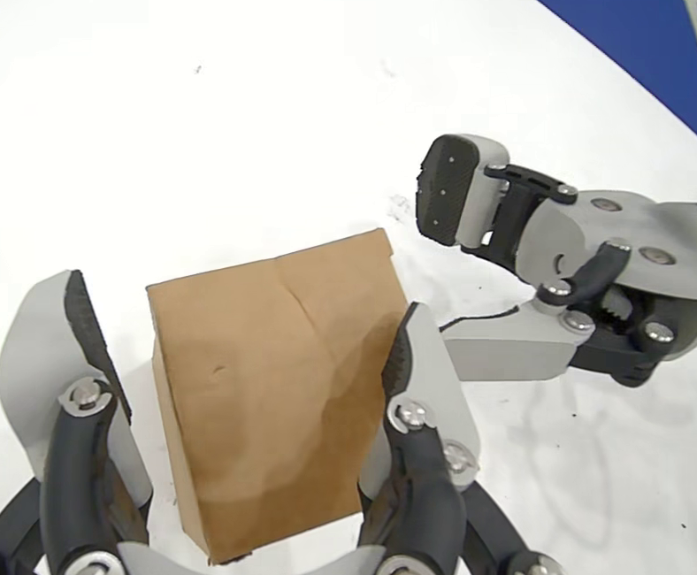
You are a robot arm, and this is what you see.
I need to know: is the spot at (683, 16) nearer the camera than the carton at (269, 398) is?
No.

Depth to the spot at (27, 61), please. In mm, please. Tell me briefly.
Estimated at 227 millimeters.

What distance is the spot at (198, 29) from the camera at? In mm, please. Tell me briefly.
299 millimeters from the camera.

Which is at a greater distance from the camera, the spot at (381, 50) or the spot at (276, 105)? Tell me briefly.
Looks like the spot at (381, 50).

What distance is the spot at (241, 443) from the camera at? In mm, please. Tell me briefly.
That's 111 millimeters.

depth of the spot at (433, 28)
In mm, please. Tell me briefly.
I'd say 421 millimeters.

